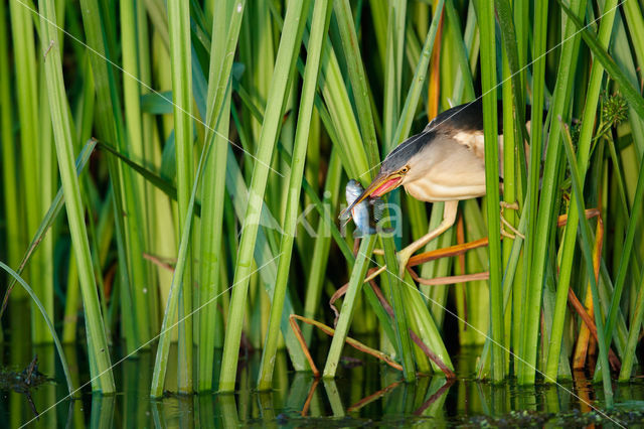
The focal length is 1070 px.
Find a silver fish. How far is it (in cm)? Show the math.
Position in the image: (363, 210)
Edge pixels: (351, 179), (372, 234)
Size in the image = sqrt((372 - 351)^2 + (234 - 179)^2) = 59 px
Actual size: about 4.4 cm
Distance from the camera = focal length * actual size / size in the image = 1070 * 4.4 / 59 = 79.8 cm
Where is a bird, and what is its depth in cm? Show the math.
Position in the image: (439, 167)
Edge pixels: (396, 254), (499, 101)
Size in the image = sqrt((499 - 396)^2 + (254 - 101)^2) = 184 px
Actual size: about 14.2 cm
Distance from the camera = focal length * actual size / size in the image = 1070 * 14.2 / 184 = 82.6 cm
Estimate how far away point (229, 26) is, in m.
0.734
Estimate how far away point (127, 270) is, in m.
0.936
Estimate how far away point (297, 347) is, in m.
0.856
